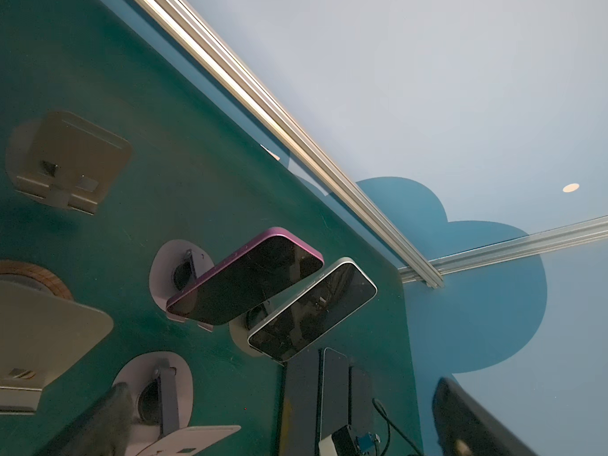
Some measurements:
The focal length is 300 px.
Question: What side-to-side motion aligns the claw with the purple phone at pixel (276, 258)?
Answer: 0.3 cm left.

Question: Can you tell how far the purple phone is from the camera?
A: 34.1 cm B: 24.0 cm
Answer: B: 24.0 cm

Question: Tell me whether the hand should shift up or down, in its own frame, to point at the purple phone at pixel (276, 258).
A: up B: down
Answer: B: down

